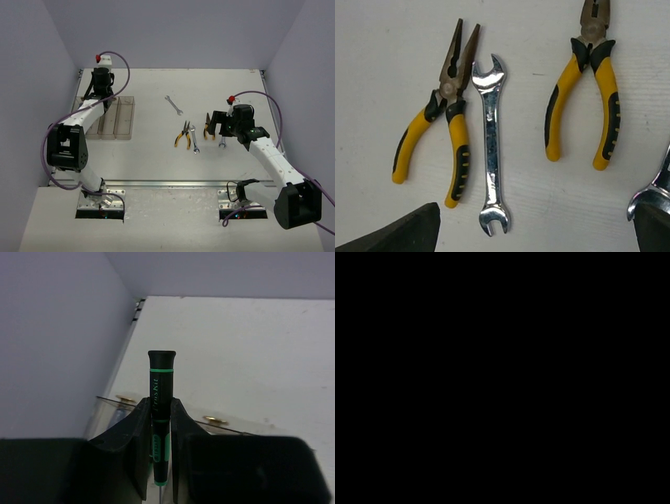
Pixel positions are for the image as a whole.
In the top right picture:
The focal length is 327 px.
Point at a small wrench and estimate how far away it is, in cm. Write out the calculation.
Pixel: (490, 155)
Edge pixels: (488, 71), (493, 221)
Span in the image = sqrt((493 - 488)^2 + (221 - 71)^2) = 150 px
Actual span ≈ 13.0 cm
Distance from the camera = focal length * actual span / span in the image = 327 * 13.0 / 150 = 28.3 cm
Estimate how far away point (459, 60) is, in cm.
28.9
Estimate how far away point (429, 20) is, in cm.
29.4
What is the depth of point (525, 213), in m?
0.283
